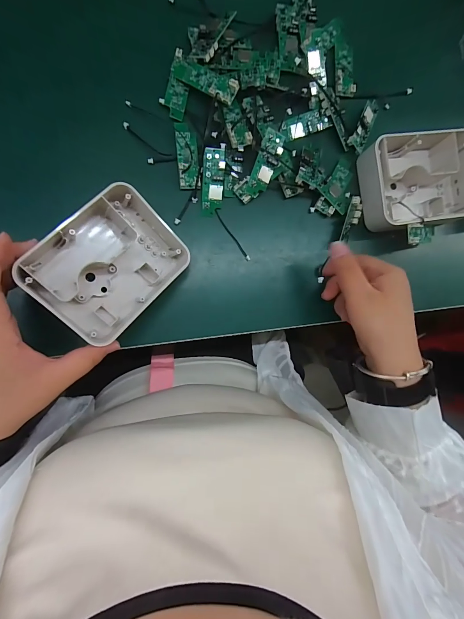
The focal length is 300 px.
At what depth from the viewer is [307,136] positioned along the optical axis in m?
0.354

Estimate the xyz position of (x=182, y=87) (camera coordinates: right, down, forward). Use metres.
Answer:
(-0.055, -0.244, 0.331)

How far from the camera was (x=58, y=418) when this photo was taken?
1.065 feet

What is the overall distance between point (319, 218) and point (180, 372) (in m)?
0.267

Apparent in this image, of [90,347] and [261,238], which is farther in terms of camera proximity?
[261,238]

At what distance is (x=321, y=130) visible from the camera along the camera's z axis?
1.165 ft

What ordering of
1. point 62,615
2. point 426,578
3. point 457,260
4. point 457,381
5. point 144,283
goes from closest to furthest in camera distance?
point 62,615
point 426,578
point 144,283
point 457,260
point 457,381

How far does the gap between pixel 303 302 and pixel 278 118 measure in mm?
210

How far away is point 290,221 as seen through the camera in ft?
1.178

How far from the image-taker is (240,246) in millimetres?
347

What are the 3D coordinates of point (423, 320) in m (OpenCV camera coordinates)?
(0.868, 0.050, 1.367)

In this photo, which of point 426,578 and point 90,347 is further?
point 90,347

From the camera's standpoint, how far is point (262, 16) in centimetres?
34.9

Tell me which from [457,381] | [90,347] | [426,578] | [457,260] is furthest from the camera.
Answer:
[457,381]

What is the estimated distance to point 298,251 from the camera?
358 mm

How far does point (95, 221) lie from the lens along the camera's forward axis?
29.8 cm

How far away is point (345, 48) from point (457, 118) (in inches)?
10.43

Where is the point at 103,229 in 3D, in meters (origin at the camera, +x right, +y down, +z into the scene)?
(-0.127, -0.079, 0.299)

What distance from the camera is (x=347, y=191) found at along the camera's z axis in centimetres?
36.1

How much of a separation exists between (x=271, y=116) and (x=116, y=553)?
0.406 metres

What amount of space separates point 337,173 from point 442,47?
355 mm

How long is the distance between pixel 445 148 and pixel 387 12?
35.1cm
